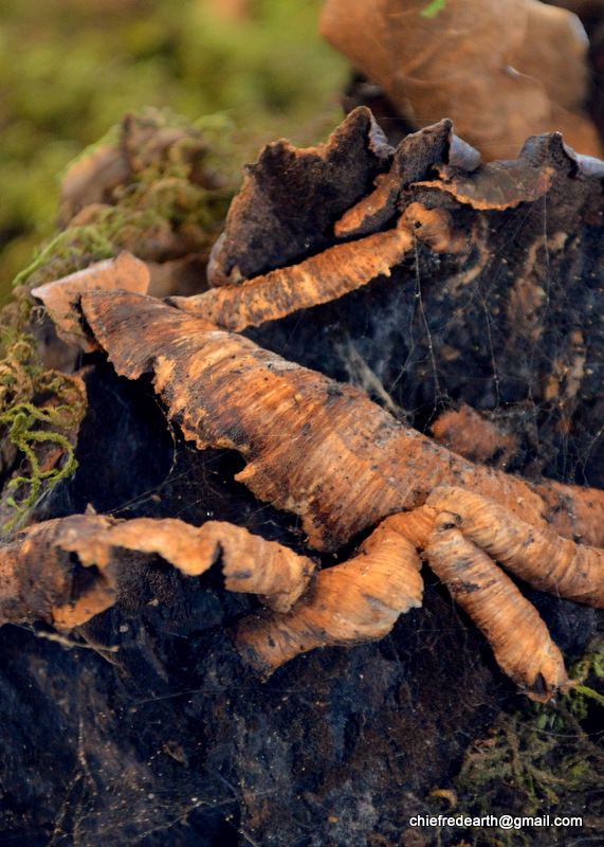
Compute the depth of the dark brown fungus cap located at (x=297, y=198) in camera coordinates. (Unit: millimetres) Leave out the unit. 97
